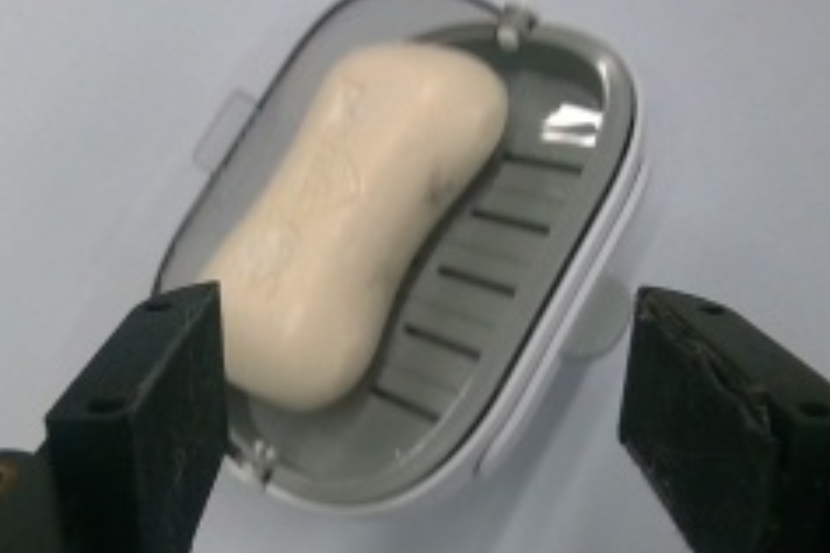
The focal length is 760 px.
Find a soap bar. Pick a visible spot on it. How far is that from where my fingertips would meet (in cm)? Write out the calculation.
Where the fingertips would meet: at (412, 328), depth ≈ 10.8 cm
Soap bar: at (397, 141), depth ≈ 17.1 cm
Forward = object depth - fingertip depth = 17.1 - 10.8 = 6.3 cm
Right of the fingertips ≈ 0.0 cm
Down from the fingertips ≈ -4.5 cm
Total distance = √(forward² + right² + down²) = √(6.3² + 0.0² + (-4.5)²) = 7.7 cm
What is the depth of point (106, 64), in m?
0.242
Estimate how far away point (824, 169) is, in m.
0.220
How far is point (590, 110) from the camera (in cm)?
17.2
